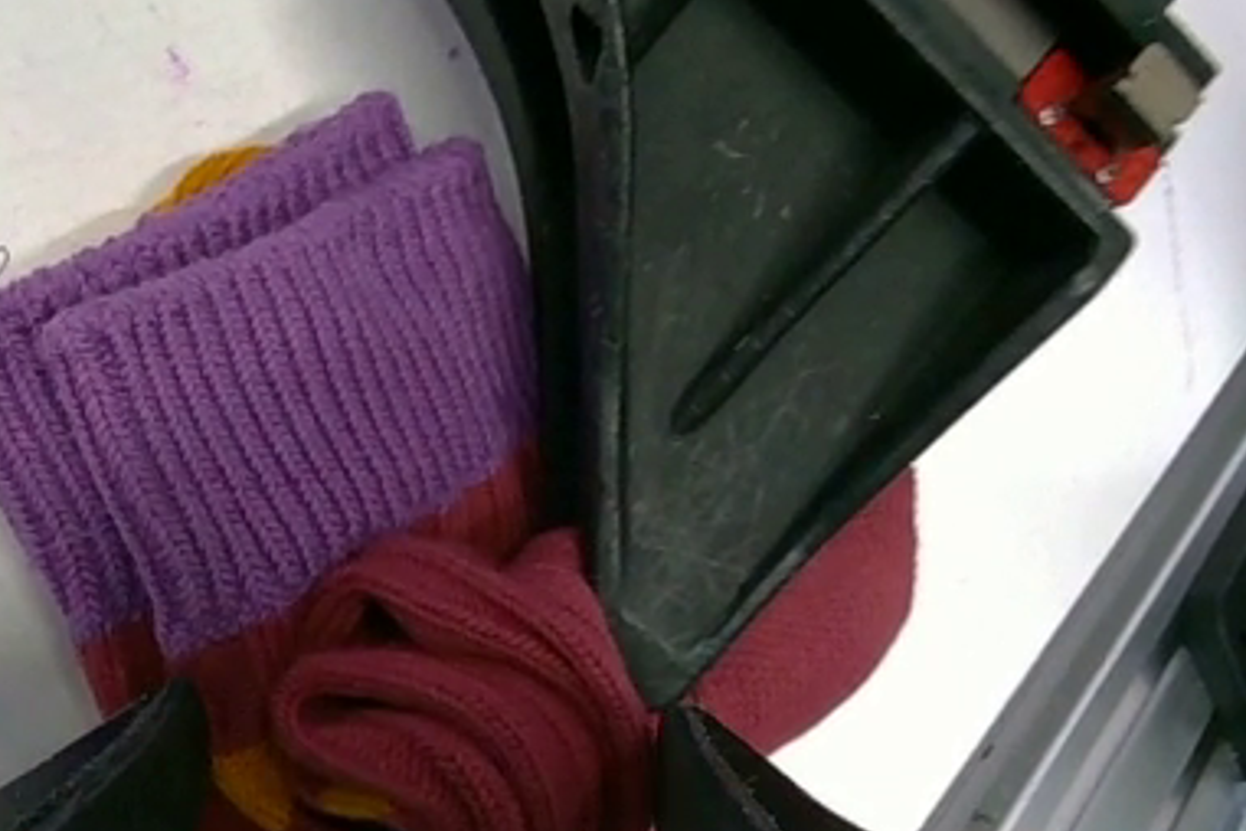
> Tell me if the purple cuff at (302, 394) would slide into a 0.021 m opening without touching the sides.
no
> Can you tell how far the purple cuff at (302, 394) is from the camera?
~0.157 m
